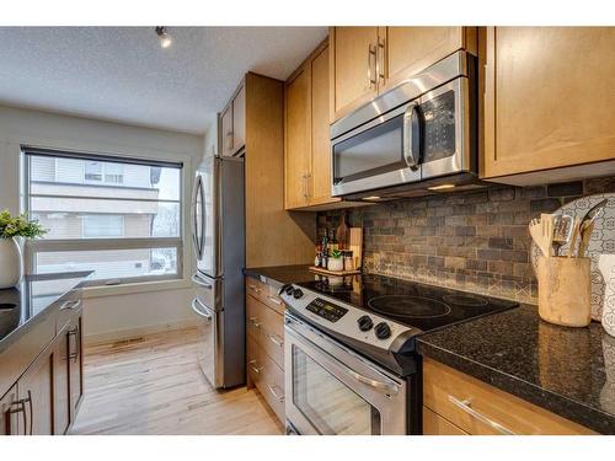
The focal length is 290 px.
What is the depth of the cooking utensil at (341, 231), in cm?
209.2
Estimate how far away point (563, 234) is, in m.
0.906
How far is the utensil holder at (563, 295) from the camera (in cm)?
85.9
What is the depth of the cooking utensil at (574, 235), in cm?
89.6
